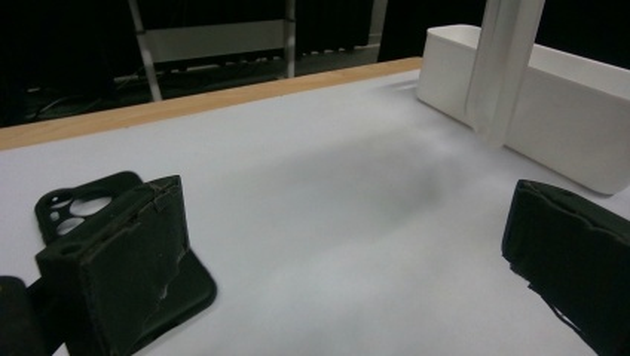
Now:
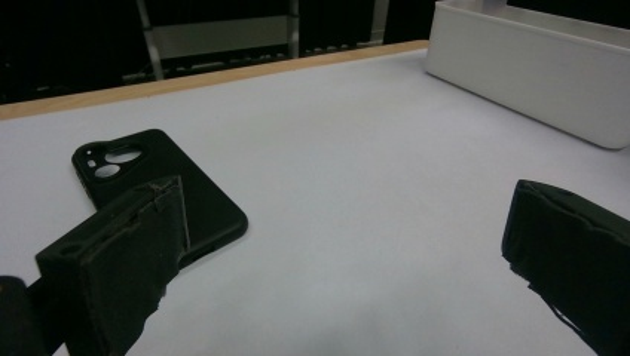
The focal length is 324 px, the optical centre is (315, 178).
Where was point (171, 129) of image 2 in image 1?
[146, 170]
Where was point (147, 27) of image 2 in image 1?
[140, 31]
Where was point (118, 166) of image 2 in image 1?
[82, 219]
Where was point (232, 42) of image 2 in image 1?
[227, 46]
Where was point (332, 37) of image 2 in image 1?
[329, 41]
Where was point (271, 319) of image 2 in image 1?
out of view
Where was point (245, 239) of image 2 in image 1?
[214, 308]
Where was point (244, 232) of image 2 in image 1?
[212, 301]
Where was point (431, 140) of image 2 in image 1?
[419, 182]
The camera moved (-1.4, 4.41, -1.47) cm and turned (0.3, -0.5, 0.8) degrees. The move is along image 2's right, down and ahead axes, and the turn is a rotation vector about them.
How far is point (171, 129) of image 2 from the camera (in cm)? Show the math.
Same point in image 1: (146, 170)
Lens distortion: small
With the camera's turn undone = (146, 170) rotated by (-0.3, 0.5, -0.8) degrees = (150, 174)
Parallax in y = 174 − 129 = 45 px
Pixels from centre = 174 − 178 = -4 px
Depth = (focal length × move down − pixels from centre × move ahead) / parallax = (324 × 4.41 − (-4) × (-1.47)) / 45 = (1428.84 − 5.88) / 45 = 1422.96 / 45 = 31.6 cm
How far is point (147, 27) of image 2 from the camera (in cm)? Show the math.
Same point in image 1: (140, 31)
Lens distortion: small
With the camera's turn undone = (140, 31) rotated by (-0.3, 0.5, -0.8) degrees = (142, 36)
Parallax in y = 36 − 27 = 9 px, too small to triangulate
Depth ≈ 144.6 cm
